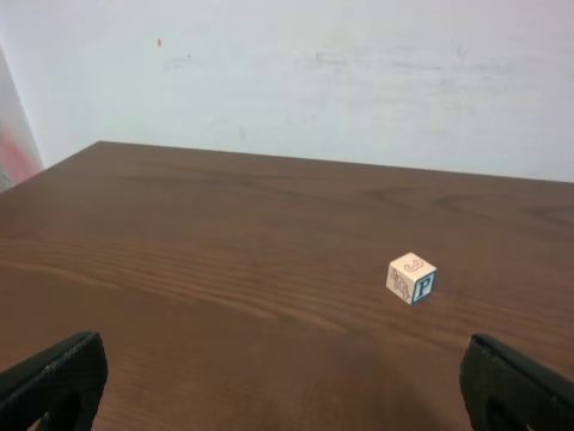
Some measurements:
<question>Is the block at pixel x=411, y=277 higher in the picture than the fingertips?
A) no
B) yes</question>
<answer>B</answer>
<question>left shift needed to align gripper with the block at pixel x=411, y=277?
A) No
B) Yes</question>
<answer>A</answer>
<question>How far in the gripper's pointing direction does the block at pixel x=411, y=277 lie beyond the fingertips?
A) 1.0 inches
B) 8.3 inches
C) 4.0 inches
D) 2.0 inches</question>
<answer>B</answer>
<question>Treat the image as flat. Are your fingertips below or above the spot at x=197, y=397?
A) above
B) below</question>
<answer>A</answer>
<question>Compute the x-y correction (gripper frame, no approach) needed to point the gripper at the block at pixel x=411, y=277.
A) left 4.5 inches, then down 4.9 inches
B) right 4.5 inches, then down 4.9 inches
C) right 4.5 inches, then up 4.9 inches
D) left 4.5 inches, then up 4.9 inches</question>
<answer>B</answer>
